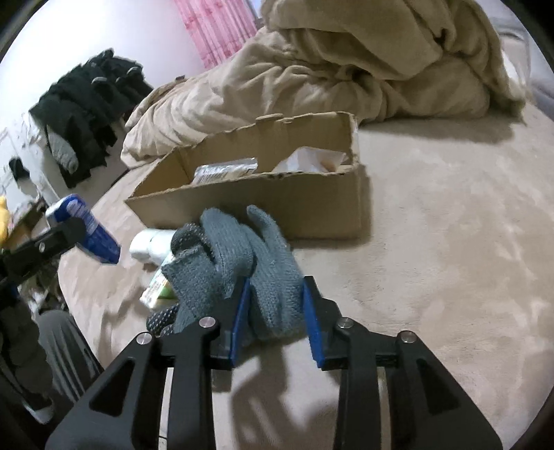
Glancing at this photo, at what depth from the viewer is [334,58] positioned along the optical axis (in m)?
0.254

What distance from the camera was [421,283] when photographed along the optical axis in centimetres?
11.3

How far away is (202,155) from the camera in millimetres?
282

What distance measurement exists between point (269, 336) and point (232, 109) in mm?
388

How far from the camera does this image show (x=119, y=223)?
1.150ft

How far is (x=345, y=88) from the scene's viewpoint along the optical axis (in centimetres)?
29.6

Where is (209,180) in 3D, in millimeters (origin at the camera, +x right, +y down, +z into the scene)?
(-72, -53, 230)

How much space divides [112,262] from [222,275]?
4.19 inches

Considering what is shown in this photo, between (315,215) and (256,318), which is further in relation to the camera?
(315,215)

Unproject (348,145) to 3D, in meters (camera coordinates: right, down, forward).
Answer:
(0.084, -0.091, 0.217)

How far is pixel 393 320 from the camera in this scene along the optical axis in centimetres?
10.6

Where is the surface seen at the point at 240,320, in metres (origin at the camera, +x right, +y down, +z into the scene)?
(-0.014, 0.039, 0.082)

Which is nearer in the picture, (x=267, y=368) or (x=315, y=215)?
(x=267, y=368)

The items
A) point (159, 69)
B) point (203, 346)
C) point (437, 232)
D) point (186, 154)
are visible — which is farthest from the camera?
point (159, 69)

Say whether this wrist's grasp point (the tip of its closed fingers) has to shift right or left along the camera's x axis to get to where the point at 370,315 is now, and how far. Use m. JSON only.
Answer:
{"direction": "right", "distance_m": 0.059}

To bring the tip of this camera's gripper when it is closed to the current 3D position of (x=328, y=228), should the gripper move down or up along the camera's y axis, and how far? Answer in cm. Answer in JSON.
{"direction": "up", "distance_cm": 3.5}

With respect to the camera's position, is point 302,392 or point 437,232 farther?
point 437,232

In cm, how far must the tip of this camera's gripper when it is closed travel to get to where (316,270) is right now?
3.9

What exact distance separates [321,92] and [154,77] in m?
2.475

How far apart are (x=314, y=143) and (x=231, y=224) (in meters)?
0.149

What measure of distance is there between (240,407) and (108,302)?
0.723ft

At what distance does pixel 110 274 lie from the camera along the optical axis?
240 mm

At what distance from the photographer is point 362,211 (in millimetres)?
178

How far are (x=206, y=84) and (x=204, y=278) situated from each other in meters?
0.470

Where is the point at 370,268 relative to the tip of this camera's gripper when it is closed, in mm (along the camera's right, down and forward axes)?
(67, -8, 9)

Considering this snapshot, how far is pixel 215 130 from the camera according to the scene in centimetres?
41.5

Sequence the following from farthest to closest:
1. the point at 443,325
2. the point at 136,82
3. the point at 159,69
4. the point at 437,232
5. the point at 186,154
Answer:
the point at 159,69 → the point at 136,82 → the point at 186,154 → the point at 437,232 → the point at 443,325
